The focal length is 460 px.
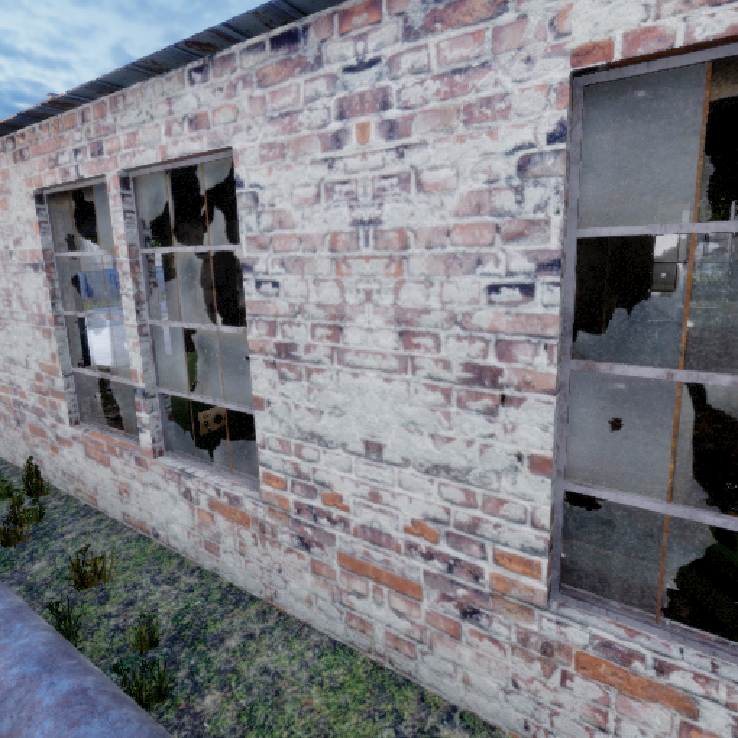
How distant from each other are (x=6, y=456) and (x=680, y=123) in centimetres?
1096

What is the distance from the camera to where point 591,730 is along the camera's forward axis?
316 centimetres

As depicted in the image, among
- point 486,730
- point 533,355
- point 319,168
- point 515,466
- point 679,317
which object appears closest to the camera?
point 533,355

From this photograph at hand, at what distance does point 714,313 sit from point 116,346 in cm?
1897

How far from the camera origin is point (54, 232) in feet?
19.1

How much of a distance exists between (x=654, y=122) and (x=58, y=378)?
7.96 meters

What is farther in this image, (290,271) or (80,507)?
(80,507)

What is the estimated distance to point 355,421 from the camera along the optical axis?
3.62 m

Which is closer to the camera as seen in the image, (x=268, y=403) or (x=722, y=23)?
(x=722, y=23)

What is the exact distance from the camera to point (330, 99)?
10.0 ft

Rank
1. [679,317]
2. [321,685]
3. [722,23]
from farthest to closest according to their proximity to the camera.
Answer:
1. [679,317]
2. [321,685]
3. [722,23]

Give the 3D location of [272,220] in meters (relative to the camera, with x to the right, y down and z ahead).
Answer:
(-0.77, -1.19, 3.59)

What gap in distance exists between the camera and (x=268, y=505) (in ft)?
14.5

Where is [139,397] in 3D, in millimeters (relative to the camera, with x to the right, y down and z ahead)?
(-2612, 302, 5253)

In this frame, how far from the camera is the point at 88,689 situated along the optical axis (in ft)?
8.09

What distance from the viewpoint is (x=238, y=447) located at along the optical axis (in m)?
6.60

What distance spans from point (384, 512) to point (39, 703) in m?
2.23

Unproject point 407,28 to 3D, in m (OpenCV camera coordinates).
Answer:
(0.23, -2.08, 2.66)

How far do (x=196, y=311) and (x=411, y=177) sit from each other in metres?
14.6

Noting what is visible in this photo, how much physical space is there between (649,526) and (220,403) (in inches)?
195

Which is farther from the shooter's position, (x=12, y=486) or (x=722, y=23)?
(x=12, y=486)

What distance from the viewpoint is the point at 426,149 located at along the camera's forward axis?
279cm

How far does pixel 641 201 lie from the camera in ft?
40.6
